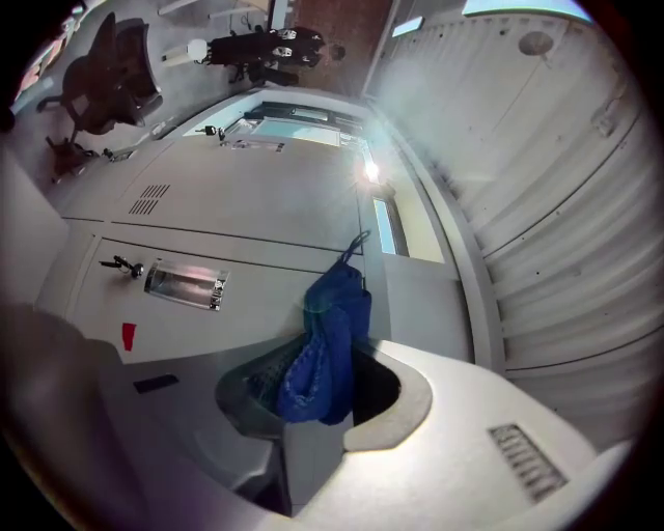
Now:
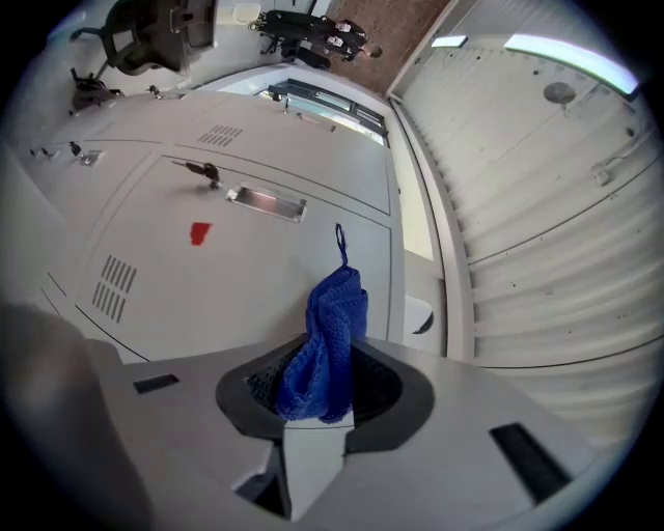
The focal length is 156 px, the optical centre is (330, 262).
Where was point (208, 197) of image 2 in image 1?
[130, 289]
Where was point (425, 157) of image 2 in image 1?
[414, 150]
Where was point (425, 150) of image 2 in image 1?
[412, 144]
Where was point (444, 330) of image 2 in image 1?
[469, 336]
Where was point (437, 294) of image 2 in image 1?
[455, 297]
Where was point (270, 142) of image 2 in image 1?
[196, 193]
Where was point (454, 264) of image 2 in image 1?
[468, 261]
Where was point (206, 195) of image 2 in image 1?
[129, 287]
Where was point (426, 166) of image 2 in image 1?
[417, 160]
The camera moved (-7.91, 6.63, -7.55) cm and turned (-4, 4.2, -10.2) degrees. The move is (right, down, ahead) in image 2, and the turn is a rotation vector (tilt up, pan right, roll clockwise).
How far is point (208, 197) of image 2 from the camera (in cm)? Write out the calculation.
Match in image 1: (130, 289)
Lens distortion: too large to triangulate
Depth: about 16.1 cm
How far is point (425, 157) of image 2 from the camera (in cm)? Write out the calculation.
Match in image 1: (414, 150)
Lens distortion: too large to triangulate
Depth: about 138.7 cm
